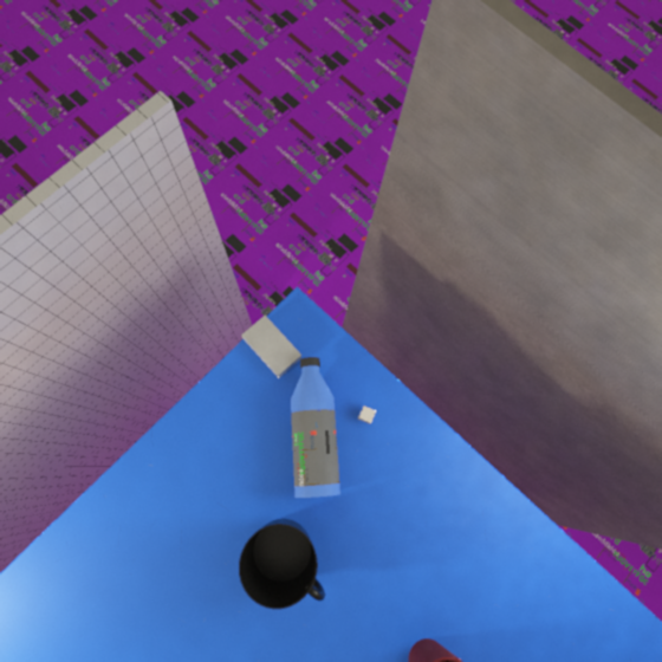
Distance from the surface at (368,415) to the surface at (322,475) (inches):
4.8
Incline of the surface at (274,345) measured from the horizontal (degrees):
0
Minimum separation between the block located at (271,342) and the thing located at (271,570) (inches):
8.1
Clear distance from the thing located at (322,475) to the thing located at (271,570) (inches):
1.2
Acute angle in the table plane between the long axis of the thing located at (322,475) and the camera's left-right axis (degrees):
86
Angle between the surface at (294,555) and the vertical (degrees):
90
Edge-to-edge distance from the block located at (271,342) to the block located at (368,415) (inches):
4.8
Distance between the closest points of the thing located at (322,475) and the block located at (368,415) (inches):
1.5
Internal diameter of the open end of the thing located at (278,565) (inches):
3.6
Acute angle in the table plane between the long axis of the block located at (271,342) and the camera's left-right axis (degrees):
47
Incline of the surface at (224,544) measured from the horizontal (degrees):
0
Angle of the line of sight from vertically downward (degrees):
15
